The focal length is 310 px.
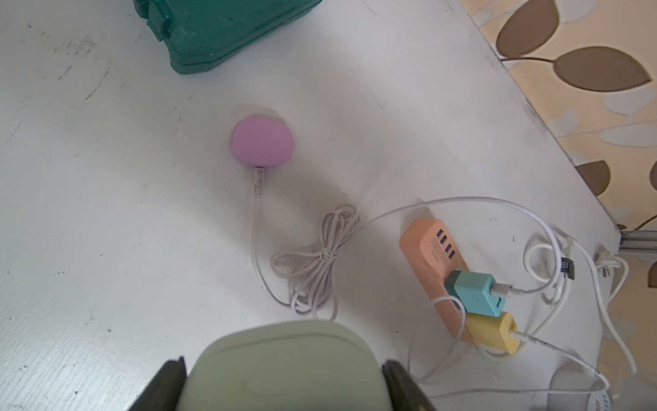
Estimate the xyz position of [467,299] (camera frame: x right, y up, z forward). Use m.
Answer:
(0.150, -0.098, 0.370)

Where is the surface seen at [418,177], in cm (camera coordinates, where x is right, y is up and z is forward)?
(11.2, 3.4, 41.8)

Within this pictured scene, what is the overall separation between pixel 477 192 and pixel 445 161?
75mm

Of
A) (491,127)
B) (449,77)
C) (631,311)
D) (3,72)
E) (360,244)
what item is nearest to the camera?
(3,72)

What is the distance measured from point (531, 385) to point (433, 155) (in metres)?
0.37

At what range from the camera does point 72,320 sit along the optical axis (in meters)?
0.20

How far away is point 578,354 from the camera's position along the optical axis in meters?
0.61

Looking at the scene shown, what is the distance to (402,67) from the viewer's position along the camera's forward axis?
413 millimetres

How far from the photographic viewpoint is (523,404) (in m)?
0.51

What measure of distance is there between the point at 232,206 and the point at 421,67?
31.5 centimetres

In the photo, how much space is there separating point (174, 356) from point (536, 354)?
54.6 cm

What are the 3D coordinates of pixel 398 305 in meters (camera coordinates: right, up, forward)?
(0.079, -0.112, 0.385)

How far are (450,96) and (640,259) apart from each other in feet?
2.04

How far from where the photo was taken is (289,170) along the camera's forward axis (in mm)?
313

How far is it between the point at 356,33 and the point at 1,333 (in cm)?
42.1

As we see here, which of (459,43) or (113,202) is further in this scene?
(459,43)

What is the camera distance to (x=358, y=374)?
0.08m

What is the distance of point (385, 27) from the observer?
401mm

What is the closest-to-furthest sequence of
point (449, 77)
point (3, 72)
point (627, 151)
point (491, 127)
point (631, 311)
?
point (3, 72), point (449, 77), point (491, 127), point (627, 151), point (631, 311)

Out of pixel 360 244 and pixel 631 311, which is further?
pixel 631 311

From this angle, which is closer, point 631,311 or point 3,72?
point 3,72

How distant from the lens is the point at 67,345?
200 mm

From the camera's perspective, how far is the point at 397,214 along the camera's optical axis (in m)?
0.39
